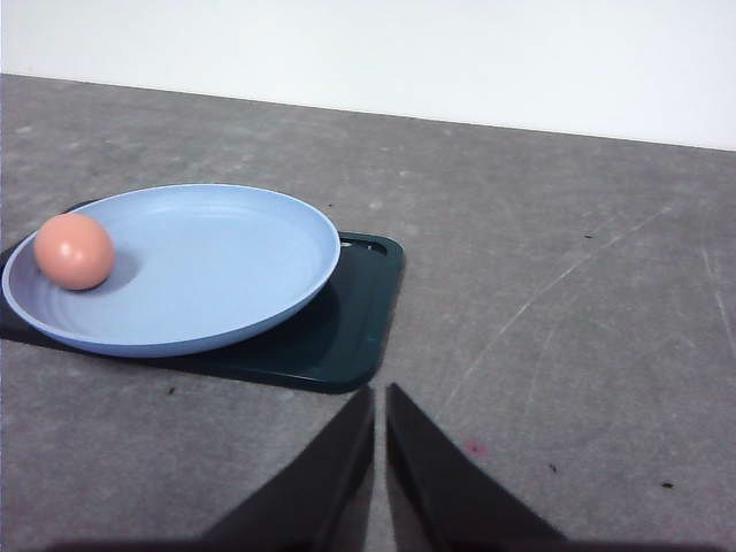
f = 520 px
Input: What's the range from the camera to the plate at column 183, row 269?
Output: 13.8 inches
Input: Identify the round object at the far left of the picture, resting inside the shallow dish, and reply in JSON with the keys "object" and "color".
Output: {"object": "round fruit-like ball", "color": "pinkish orange"}
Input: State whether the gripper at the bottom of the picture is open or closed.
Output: Closed or nearly closed
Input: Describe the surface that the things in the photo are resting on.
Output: A worn, dark grey tabletop
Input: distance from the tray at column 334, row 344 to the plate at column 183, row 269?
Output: 4.8 inches
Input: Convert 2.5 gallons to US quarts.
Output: 2.5 gallons is equal to 10 US quarts.
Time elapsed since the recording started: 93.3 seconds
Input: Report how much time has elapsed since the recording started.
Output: 93.3 seconds
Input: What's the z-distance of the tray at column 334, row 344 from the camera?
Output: 12.0 inches
